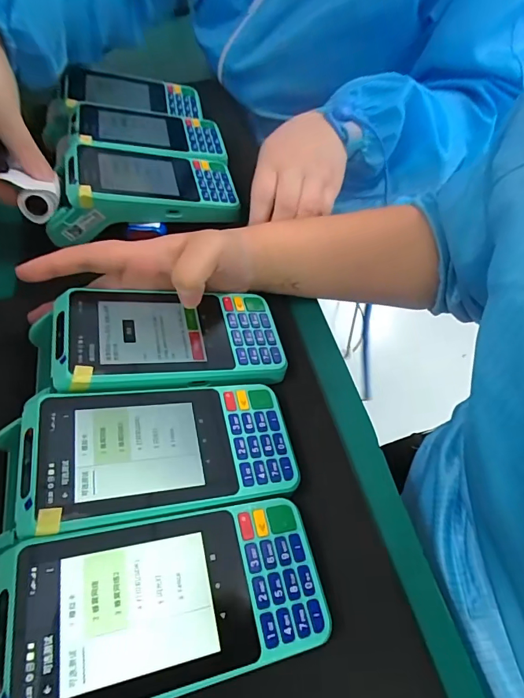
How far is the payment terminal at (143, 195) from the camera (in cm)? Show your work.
Opposite edges: (45, 228), (239, 201)
Real span ≈ 17.8 cm
Span in pixels = sqrt((239 - 45)^2 + (228 - 201)^2) = 196 px
Focal length ≈ 430 px
Distance = focal length * real span / span in pixels = 430 * 17.8 / 196 = 39.1 cm
